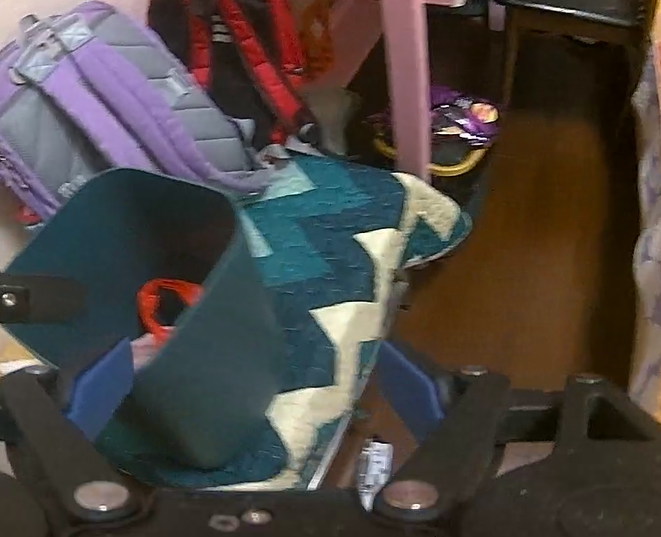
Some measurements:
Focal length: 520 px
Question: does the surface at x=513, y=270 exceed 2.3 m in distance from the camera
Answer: No.

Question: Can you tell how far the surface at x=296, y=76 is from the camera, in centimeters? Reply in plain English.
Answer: The distance from the camera to the surface at x=296, y=76 is 83.0 cm.

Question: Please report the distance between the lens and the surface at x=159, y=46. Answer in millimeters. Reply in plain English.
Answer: The surface at x=159, y=46 sits 732 mm from the camera.

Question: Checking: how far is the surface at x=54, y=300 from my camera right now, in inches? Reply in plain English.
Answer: The surface at x=54, y=300 appears at a camera distance of 7.2 in.

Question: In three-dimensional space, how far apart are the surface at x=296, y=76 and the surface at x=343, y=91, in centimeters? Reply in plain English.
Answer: The surface at x=296, y=76 and the surface at x=343, y=91 sit about 38.9 cm from each other.

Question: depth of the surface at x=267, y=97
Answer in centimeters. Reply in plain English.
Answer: The z-distance from the camera to the surface at x=267, y=97 is 82.4 cm.

